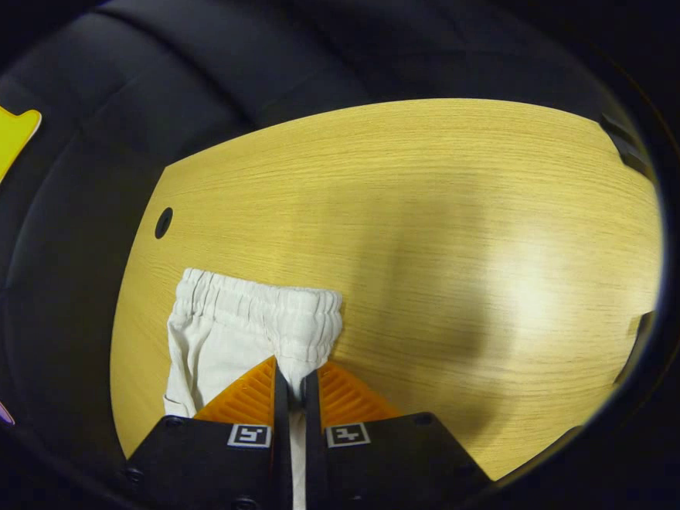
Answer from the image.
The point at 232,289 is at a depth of 7 in.
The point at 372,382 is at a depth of 5 in.
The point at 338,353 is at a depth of 5 in.
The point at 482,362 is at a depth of 4 in.
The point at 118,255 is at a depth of 14 in.
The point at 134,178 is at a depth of 14 in.
